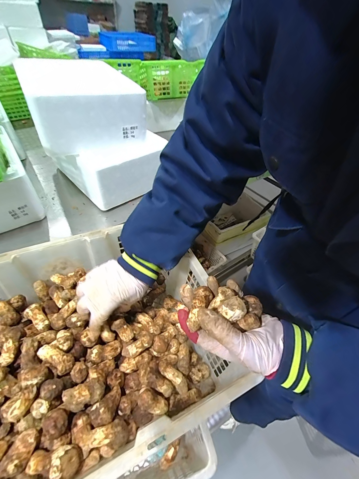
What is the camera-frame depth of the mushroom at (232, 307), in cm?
26.7
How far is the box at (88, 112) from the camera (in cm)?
53.1
